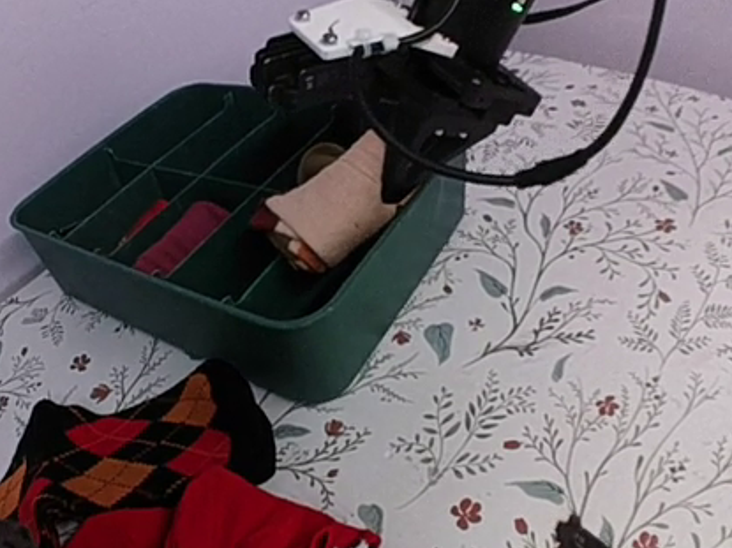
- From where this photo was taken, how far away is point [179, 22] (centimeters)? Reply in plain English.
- From where the picture was taken, point [179, 22] is about 57.5 centimeters away.
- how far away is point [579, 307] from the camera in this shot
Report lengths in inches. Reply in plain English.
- The z-distance from the camera to point [579, 307] is 15.2 inches.
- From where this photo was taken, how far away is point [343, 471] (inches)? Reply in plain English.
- The range from the camera to point [343, 471] is 12.6 inches.
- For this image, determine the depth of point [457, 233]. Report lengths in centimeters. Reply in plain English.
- Looking through the camera, point [457, 233] is about 46.1 centimeters away.
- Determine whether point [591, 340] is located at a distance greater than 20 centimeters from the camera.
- Yes
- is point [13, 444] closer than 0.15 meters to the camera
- No
